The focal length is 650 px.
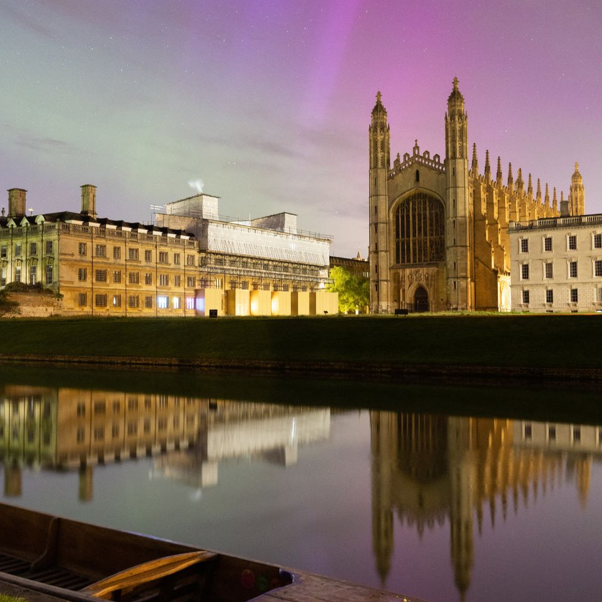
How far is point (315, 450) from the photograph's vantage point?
1169cm

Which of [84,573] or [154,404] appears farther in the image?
[154,404]

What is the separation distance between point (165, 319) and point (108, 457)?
3249 cm

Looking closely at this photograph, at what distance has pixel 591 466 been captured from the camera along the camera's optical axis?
1022 centimetres

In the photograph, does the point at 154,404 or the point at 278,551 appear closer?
the point at 278,551

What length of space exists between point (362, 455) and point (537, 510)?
3.81 m

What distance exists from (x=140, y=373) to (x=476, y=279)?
2091 inches

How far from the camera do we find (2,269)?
221 ft

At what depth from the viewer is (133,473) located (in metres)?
10.0

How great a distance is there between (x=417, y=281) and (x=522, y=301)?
13316 millimetres

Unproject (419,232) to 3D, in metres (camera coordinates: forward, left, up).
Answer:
(76.40, -13.91, 8.09)

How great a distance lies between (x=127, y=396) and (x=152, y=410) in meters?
3.32

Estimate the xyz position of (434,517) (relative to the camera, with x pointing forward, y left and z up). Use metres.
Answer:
(7.63, -1.56, -2.51)

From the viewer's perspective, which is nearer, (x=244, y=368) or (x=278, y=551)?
(x=278, y=551)

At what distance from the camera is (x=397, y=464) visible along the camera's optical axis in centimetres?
1037

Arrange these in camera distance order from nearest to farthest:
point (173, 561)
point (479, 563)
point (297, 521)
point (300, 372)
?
1. point (173, 561)
2. point (479, 563)
3. point (297, 521)
4. point (300, 372)

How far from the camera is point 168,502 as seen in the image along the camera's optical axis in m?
8.29

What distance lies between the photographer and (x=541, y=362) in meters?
23.8

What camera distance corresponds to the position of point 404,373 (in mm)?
25290

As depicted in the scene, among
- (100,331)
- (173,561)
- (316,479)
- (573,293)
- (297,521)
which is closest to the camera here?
(173,561)

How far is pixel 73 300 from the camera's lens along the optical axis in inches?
2500

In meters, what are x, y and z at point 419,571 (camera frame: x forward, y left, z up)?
(5.98, -1.08, -2.46)

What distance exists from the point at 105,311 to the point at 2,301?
14.0 metres
